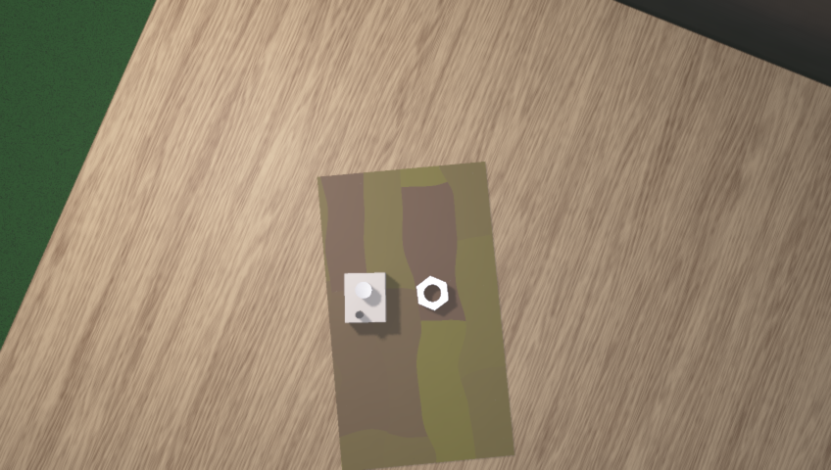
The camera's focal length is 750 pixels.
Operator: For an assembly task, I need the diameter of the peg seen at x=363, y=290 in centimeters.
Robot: 2.1
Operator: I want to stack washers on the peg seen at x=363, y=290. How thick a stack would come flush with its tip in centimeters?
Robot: 2.3
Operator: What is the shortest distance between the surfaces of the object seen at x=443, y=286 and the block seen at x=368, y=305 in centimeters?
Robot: 4.1
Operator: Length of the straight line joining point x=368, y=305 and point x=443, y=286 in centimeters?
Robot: 10.2
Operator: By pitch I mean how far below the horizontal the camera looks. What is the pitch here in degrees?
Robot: 86
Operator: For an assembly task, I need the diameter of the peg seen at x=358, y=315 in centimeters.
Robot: 1.0
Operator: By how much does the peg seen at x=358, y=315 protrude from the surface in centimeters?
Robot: 2.1
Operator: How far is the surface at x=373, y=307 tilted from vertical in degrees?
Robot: 90
